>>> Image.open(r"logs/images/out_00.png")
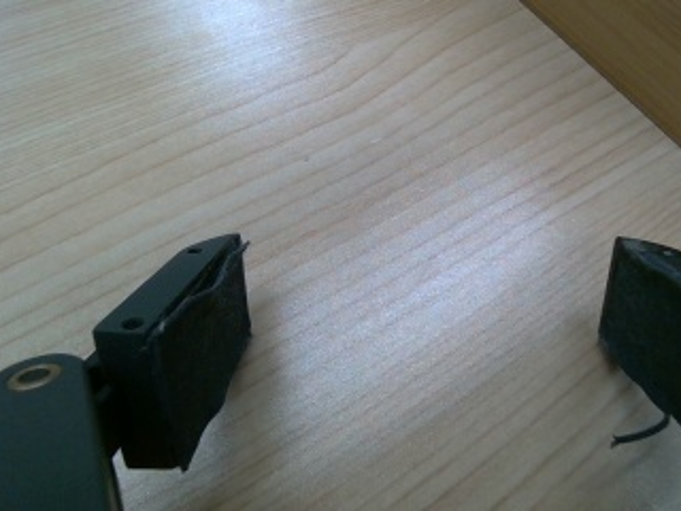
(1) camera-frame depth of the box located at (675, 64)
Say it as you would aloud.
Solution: One hundred nine millimetres
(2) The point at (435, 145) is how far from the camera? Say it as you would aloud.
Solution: One hundred twenty-four millimetres
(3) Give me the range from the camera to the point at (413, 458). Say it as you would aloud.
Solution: Eighty-nine millimetres
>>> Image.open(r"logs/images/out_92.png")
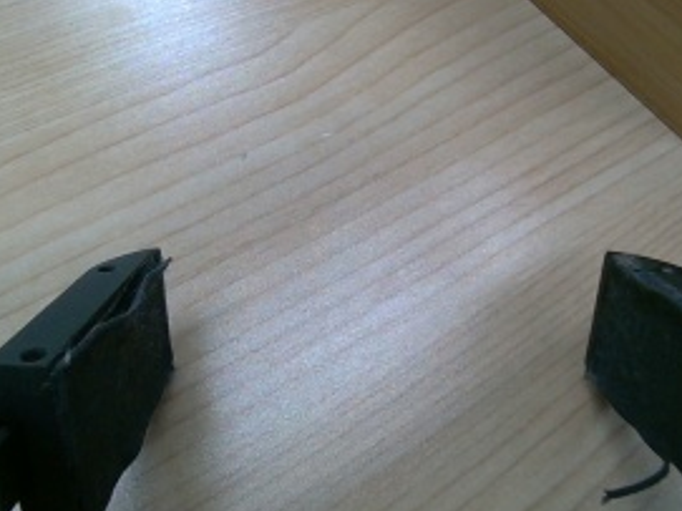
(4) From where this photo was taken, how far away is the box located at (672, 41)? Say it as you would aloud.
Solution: One hundred twenty-one millimetres
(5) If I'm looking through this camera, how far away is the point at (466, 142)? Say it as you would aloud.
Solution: One hundred twenty-eight millimetres
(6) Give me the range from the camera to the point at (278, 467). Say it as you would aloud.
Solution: Ninety-two millimetres
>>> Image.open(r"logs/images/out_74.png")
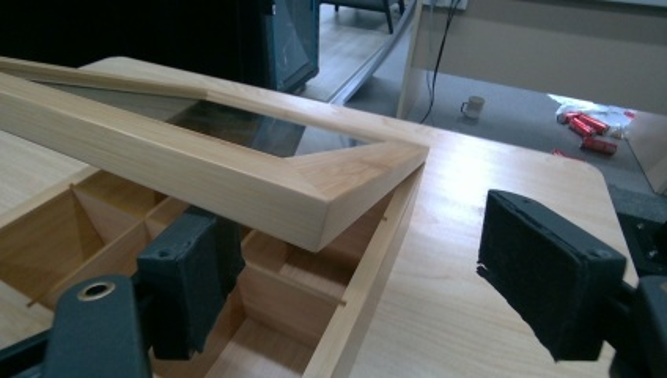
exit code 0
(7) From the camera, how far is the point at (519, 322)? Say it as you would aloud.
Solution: Two hundred fifty-three millimetres
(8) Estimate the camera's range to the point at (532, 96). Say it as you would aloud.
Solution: Two thousand one hundred seventy-two millimetres
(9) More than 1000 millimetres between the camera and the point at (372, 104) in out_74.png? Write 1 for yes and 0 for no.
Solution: 1
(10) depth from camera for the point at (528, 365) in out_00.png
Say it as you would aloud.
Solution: Ninety-six millimetres
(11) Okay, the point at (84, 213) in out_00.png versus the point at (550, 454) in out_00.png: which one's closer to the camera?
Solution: The point at (550, 454) in out_00.png
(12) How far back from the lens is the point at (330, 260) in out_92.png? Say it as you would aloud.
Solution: One hundred twelve millimetres
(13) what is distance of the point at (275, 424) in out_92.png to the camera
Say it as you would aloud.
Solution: Ninety-five millimetres
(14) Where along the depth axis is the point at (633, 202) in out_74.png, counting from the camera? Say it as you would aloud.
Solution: One thousand four hundred seventeen millimetres
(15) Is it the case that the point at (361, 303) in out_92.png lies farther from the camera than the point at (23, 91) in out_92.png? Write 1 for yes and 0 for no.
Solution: 0
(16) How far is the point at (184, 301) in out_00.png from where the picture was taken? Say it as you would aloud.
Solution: Sixty-nine millimetres
